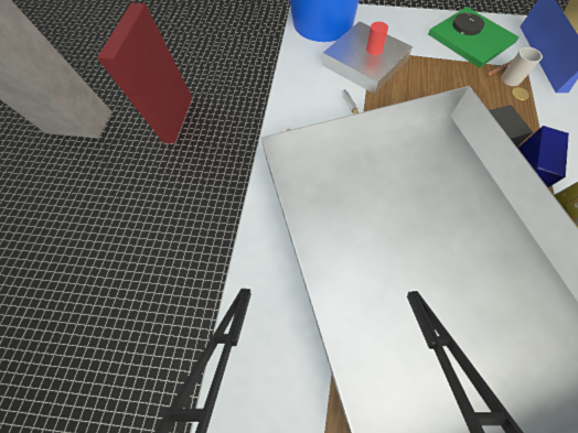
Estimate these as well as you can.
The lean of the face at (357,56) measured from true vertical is 90 deg.
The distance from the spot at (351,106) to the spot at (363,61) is 3.1 in.
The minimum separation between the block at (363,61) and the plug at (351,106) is 1.0 in.
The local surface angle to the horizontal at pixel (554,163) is 0 deg.
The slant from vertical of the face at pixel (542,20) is 0 deg.
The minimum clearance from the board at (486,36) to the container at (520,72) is 1.2 in.
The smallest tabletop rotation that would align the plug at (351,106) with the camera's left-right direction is 72 deg.
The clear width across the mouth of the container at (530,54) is 1.1 in.
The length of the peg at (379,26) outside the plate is 1.2 in.
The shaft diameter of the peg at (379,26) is 1.0 in.
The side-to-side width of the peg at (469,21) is 1.9 in.
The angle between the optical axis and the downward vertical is 25 deg.
